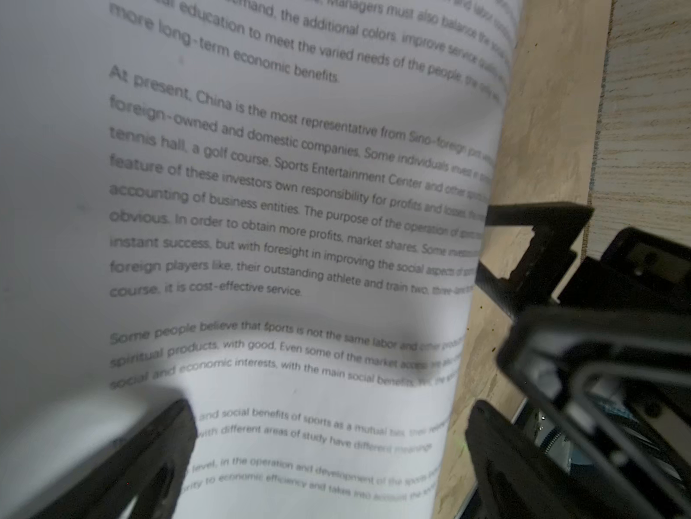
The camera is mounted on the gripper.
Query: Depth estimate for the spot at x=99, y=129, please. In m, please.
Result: 0.063 m
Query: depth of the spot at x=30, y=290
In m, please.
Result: 0.062 m
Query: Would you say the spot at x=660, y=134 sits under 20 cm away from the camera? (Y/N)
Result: N
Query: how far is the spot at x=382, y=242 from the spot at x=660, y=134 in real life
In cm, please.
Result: 45.5 cm
